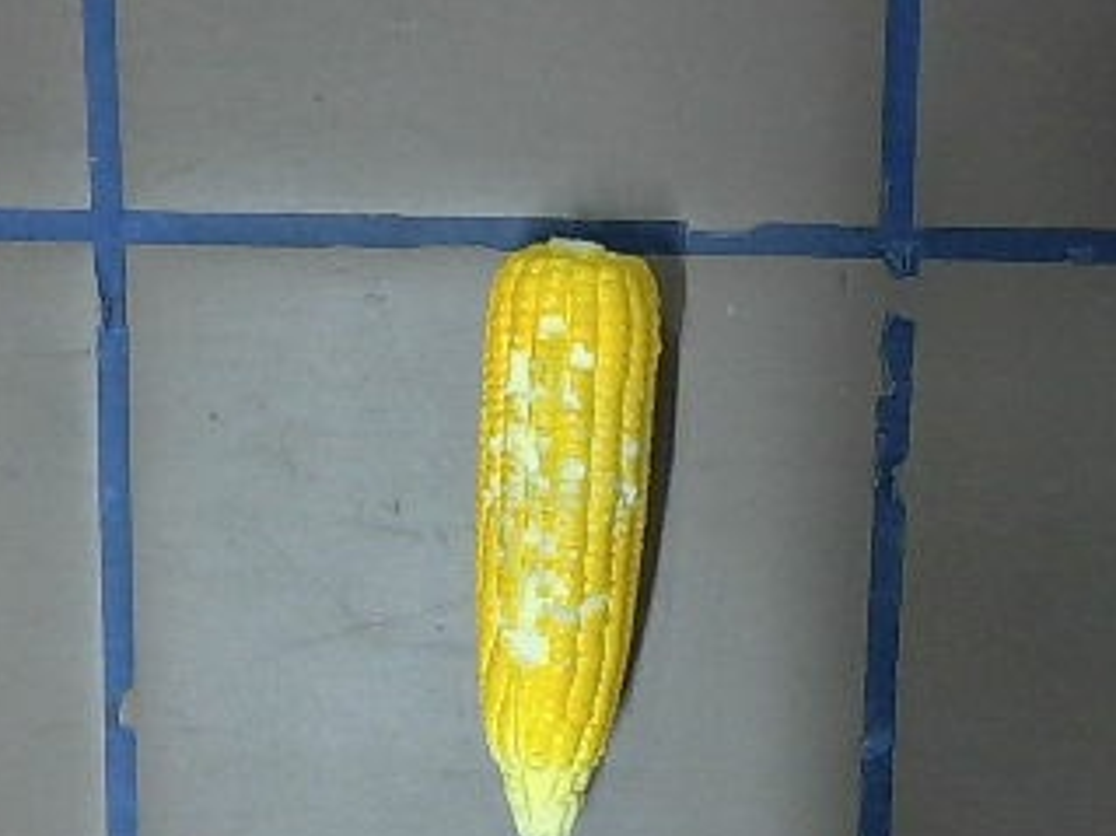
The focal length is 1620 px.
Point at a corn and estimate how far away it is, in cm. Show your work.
Position in the image: (568, 397)
Edges: (481, 544), (641, 550)
Size in the image = √((641 − 481)² + (550 − 544)²) = 160 px
Real size ≈ 4.6 cm
Distance = focal length × real size / size in the image = 1620 × 4.6 / 160 = 46.6 cm
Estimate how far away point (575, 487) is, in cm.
45.2
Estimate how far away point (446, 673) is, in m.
0.513
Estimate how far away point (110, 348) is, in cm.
50.2
